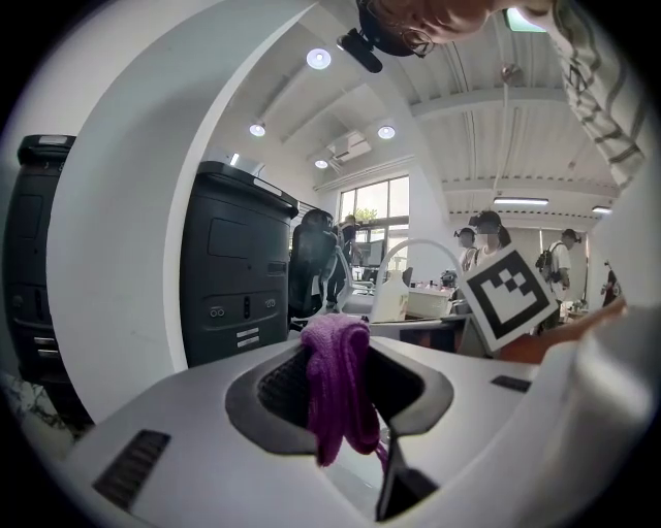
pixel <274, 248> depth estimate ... 0.645 meters.
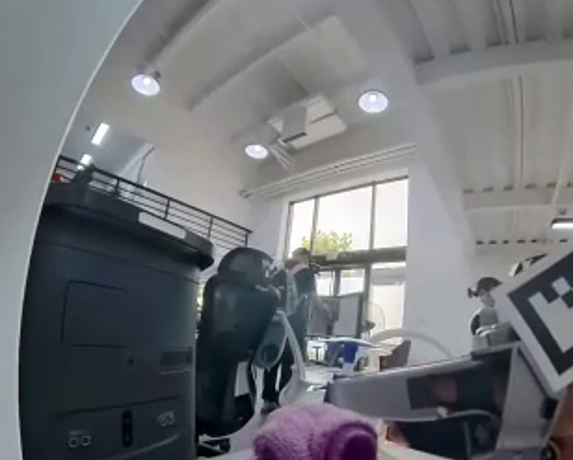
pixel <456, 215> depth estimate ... 3.118 meters.
